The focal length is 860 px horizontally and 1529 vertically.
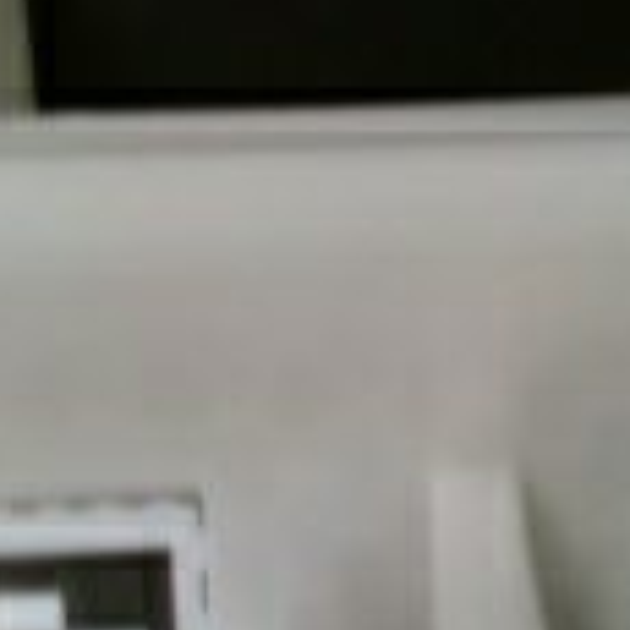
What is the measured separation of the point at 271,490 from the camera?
0.107m

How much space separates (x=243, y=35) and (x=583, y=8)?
0.050 meters

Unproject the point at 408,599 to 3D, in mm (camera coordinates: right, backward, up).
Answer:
(12, -108, -20)

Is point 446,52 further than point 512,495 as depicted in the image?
Yes

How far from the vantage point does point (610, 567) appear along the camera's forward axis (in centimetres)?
10.5

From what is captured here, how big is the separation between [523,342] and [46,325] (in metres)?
0.056

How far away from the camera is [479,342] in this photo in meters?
0.101

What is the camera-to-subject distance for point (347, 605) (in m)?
0.109

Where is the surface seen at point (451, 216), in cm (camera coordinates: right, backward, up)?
(1.6, -9.8, 0.6)

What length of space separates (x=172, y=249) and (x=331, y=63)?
3.8 centimetres

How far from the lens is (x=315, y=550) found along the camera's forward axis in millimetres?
108

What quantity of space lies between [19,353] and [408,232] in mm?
46

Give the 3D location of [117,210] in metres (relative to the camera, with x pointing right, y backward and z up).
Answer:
(-0.022, -0.101, 0.007)

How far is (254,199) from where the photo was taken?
100 millimetres

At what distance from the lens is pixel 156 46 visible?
0.133 meters

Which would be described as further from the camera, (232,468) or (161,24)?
(161,24)

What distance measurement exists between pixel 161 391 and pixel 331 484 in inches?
0.83

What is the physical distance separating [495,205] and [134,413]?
0.045 m

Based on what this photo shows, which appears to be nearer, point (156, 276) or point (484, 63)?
point (156, 276)

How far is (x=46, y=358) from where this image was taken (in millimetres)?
105

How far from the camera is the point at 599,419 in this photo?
4.00 inches
